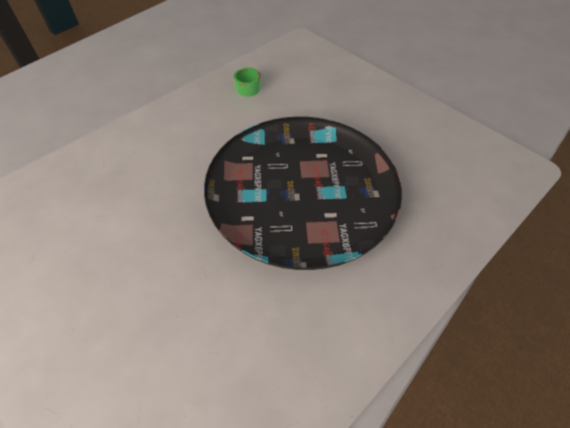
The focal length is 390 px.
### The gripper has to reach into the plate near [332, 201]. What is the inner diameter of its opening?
206 millimetres.

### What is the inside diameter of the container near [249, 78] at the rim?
31 millimetres.

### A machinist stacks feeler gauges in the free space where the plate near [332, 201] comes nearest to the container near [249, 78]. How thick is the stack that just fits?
74 millimetres.

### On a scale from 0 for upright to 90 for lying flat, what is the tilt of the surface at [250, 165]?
90 degrees.

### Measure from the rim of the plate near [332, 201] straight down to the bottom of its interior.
17 millimetres.

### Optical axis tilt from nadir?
36 degrees.

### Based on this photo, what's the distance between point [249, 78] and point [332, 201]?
235 millimetres.

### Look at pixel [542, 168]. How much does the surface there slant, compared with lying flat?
0 degrees.

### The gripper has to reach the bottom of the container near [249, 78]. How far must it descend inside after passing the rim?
19 millimetres.

